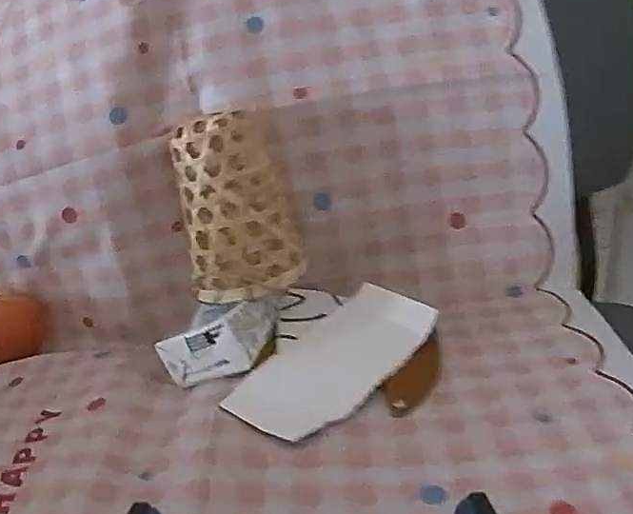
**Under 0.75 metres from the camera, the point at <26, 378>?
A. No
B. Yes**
B.

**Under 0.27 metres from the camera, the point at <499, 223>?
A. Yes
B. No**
B.

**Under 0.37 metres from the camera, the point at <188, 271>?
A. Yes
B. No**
B.

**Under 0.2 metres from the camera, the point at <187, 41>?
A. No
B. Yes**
A.

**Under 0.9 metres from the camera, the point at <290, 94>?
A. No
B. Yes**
B.

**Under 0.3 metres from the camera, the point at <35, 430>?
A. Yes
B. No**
B.

